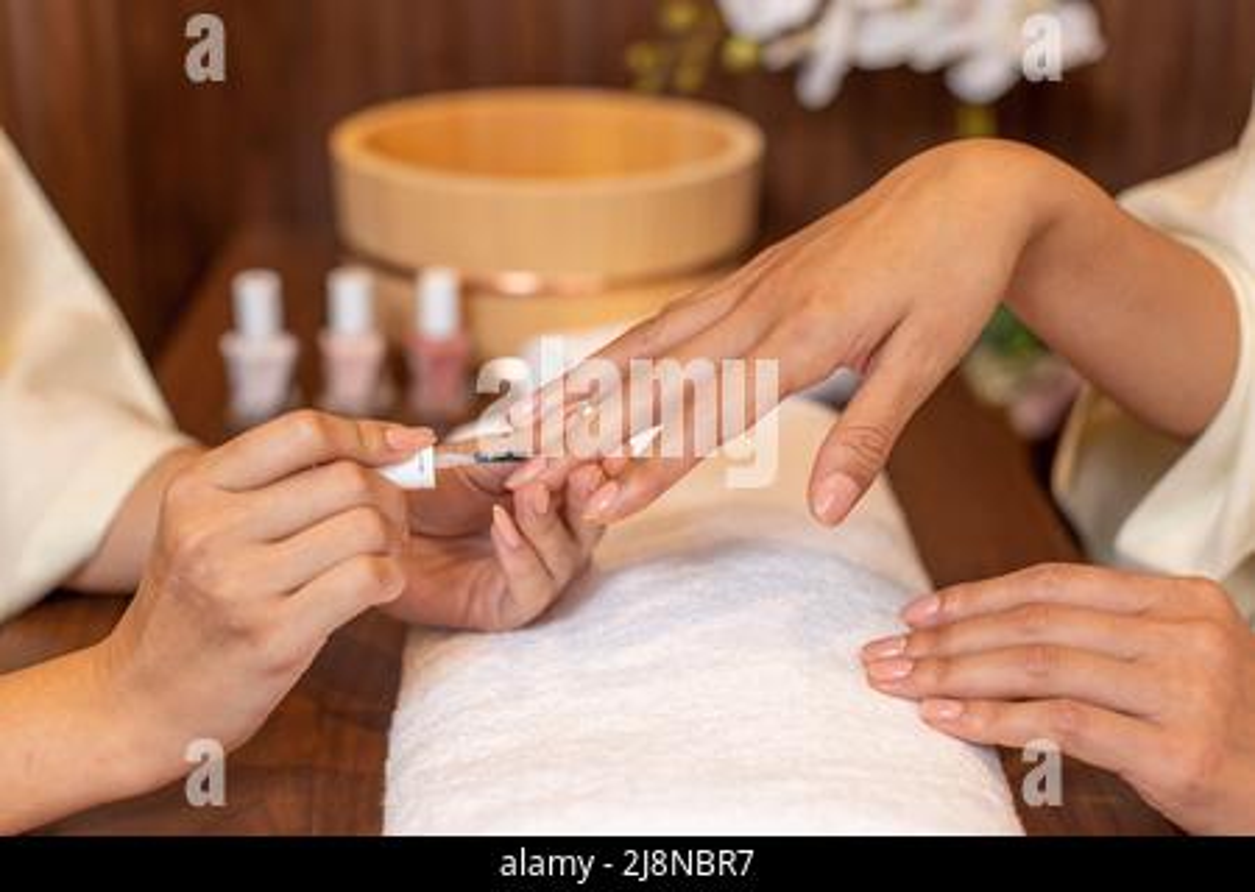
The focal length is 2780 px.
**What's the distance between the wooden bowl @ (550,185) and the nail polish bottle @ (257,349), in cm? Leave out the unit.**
16.3

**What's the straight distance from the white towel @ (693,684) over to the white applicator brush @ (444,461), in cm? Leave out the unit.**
12.0

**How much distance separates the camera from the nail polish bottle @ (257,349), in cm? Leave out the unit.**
132.6

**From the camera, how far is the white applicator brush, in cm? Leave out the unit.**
98.6

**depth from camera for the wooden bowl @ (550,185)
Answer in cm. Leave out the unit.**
135.4

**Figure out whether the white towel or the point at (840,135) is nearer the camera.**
white towel

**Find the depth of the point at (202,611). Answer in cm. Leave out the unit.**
93.9

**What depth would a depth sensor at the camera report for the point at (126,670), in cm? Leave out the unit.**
97.4

